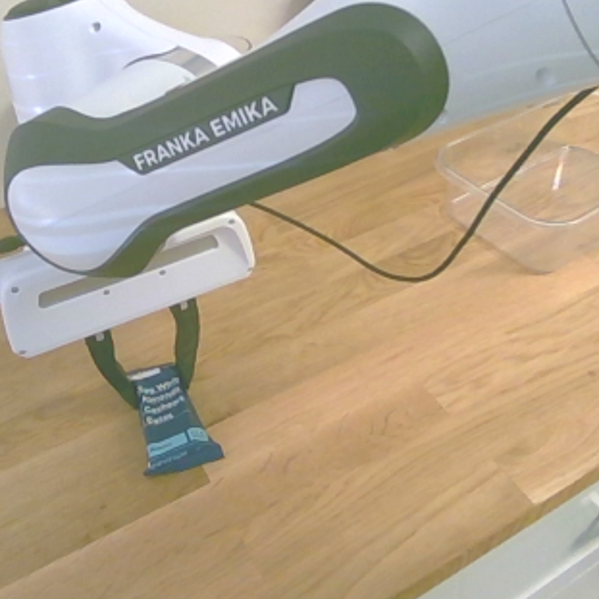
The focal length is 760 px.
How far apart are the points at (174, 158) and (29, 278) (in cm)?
24.4
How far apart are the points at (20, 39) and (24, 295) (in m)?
0.186
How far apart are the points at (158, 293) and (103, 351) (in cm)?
6.7
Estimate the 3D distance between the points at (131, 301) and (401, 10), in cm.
36.6
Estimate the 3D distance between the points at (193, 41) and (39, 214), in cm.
14.9
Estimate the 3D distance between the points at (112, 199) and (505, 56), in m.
0.193
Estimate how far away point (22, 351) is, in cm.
56.6
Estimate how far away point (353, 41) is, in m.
0.298
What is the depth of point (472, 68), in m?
0.305
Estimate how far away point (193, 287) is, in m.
0.607
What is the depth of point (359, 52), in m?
0.298
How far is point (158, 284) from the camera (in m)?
0.592
